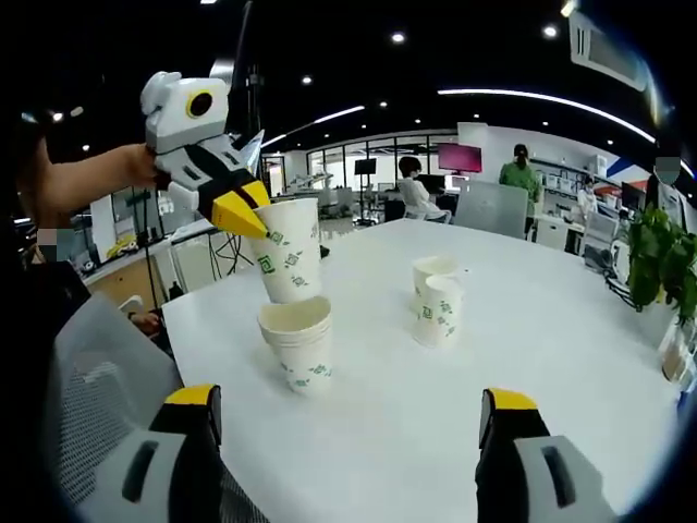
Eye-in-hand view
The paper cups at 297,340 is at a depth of 0.19 meters.
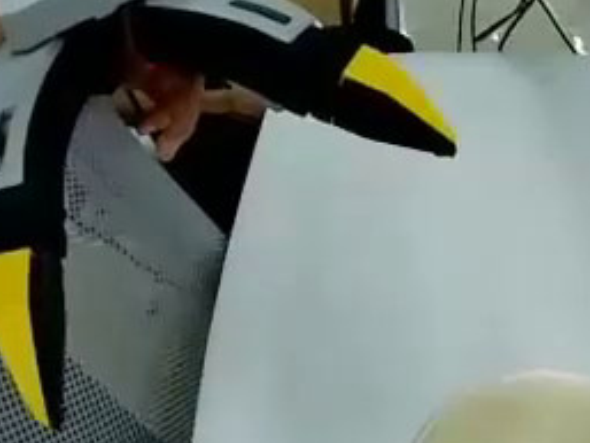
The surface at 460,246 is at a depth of 0.29 meters.
